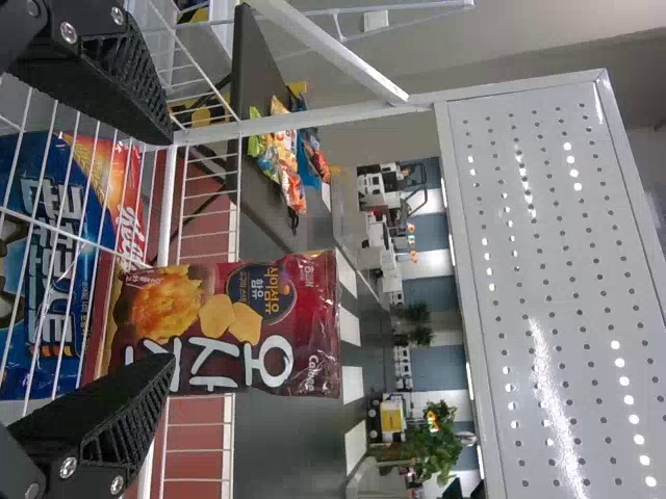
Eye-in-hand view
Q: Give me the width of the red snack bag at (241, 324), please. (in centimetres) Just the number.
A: 12.3
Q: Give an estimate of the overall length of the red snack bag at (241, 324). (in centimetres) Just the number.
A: 21.0
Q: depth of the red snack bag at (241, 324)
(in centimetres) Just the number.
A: 39.1
